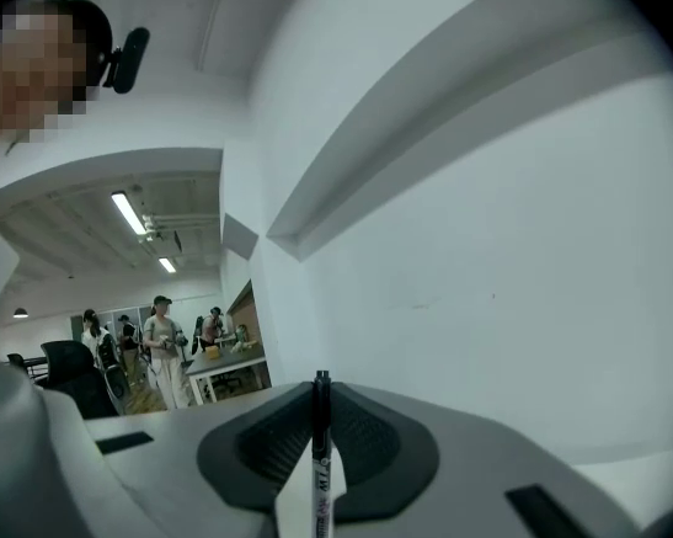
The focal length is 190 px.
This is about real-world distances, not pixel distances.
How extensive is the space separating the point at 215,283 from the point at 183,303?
46.31 inches

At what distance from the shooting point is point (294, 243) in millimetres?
934

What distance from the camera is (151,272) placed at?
13.554ft

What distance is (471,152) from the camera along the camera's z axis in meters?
0.312

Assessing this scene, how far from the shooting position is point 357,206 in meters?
0.589

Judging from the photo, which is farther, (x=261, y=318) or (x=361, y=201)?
(x=261, y=318)

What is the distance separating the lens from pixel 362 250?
0.591 metres

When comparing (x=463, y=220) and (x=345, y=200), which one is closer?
(x=463, y=220)

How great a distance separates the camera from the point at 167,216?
7.262 ft

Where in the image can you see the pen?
(319, 469)

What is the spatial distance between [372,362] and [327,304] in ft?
0.973

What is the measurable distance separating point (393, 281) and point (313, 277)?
1.410 ft

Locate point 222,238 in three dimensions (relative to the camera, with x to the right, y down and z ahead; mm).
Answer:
(-714, -207, 1045)

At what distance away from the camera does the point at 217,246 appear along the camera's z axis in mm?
4248

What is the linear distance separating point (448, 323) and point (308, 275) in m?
0.638

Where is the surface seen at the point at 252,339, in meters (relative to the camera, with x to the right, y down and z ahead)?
(-1.254, 1.046, 2.493)

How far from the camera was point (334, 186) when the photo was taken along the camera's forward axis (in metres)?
0.632

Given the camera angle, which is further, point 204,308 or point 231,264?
point 204,308
